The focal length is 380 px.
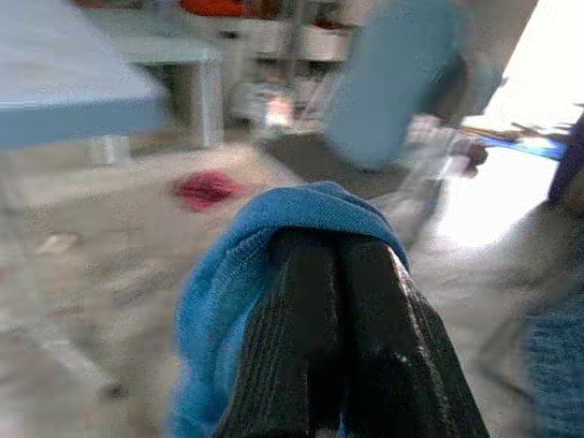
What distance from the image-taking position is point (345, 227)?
0.08m

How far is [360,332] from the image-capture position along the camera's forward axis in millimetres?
62

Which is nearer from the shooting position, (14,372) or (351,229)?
(351,229)

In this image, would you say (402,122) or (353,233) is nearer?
(353,233)

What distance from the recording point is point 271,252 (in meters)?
0.09

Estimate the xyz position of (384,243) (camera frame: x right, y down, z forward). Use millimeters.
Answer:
(20, 5, 82)

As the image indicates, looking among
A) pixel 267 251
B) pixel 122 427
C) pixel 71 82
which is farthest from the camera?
pixel 122 427

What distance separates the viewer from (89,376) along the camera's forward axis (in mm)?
836

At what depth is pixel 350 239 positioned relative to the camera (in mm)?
83

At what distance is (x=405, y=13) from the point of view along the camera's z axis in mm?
909

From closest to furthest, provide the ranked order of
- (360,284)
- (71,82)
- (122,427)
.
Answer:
(360,284), (71,82), (122,427)

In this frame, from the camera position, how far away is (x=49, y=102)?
14.14 inches

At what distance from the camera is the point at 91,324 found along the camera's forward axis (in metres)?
0.96

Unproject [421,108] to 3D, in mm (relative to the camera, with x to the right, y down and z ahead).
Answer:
(315, -270, 921)

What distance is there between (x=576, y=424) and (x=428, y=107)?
0.69m

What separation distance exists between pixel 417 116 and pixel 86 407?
99.9 cm

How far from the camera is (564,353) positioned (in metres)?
0.51

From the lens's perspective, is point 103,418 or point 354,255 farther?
point 103,418

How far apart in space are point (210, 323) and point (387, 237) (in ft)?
0.17

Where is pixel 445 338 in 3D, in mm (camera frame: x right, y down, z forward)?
(26, 20, 64)

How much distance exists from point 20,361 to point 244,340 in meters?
1.06

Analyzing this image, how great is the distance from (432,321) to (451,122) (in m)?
0.92

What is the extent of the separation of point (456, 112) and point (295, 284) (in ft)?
3.07
